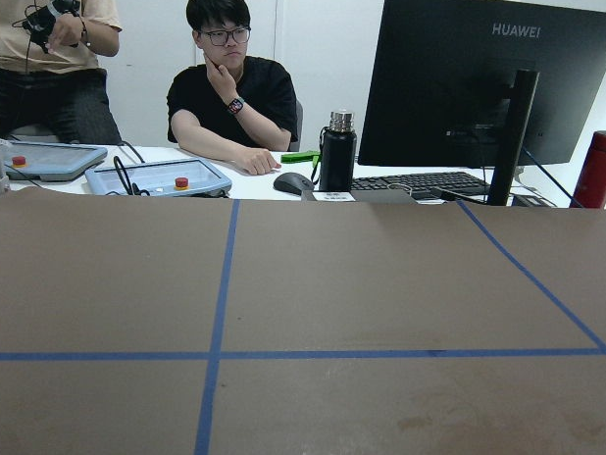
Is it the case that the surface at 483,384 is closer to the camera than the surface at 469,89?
yes
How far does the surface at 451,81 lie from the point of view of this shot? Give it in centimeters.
around 83.8 centimetres
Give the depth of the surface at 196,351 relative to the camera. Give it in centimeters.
around 45.3 centimetres
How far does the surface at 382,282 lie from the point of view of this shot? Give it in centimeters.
around 61.3 centimetres
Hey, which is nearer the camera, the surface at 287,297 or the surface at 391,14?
the surface at 287,297
